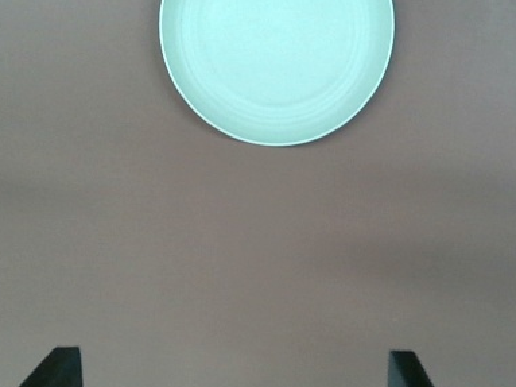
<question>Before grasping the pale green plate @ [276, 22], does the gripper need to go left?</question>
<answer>No.</answer>
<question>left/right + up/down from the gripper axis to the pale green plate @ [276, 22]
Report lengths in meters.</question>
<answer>It's 0.017 m right and 0.167 m up.</answer>
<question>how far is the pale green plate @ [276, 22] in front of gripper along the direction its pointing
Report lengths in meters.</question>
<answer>0.379 m or so.</answer>
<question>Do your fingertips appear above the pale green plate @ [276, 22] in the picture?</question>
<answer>No.</answer>
